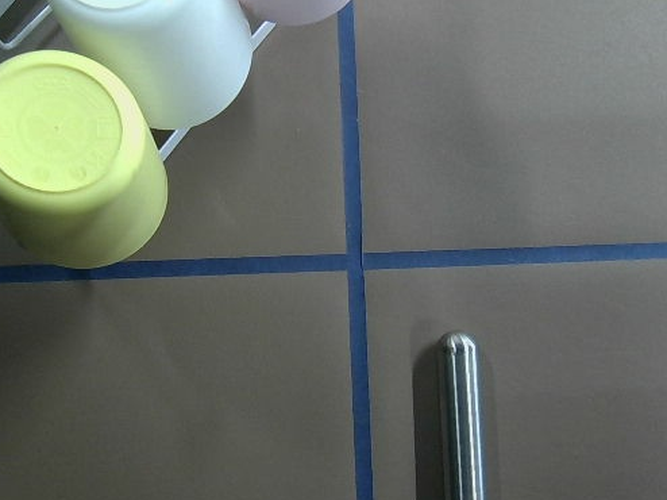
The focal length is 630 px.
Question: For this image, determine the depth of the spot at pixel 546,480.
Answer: Approximately 363 mm.

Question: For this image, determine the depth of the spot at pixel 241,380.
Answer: Approximately 359 mm.

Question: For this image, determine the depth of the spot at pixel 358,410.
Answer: Approximately 361 mm.

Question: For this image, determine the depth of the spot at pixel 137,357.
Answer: Approximately 357 mm.

